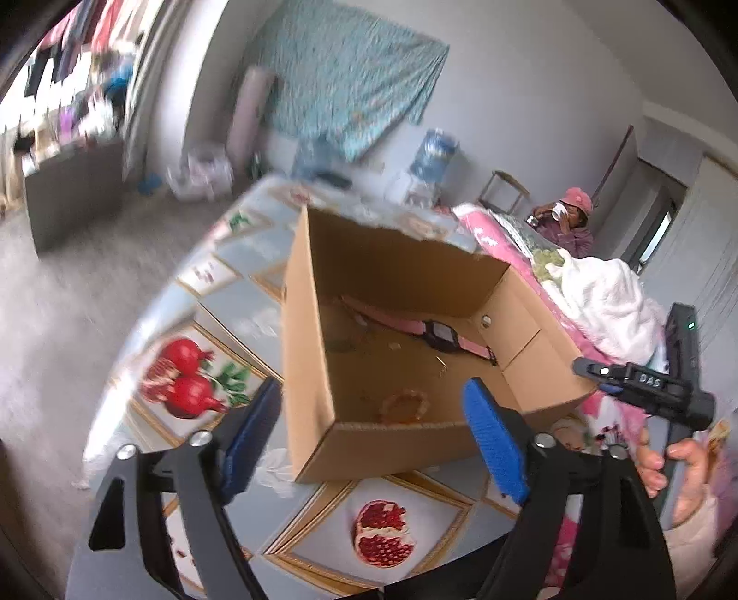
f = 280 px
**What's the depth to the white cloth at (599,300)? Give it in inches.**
approximately 21.0 inches

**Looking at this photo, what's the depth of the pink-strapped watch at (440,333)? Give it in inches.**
approximately 13.9 inches

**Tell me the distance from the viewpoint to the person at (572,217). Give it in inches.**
approximately 50.4 inches

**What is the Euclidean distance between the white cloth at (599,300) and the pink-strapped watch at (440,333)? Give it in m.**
approximately 0.516 meters

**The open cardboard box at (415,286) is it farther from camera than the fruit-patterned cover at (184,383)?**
yes

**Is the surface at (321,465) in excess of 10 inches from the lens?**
no

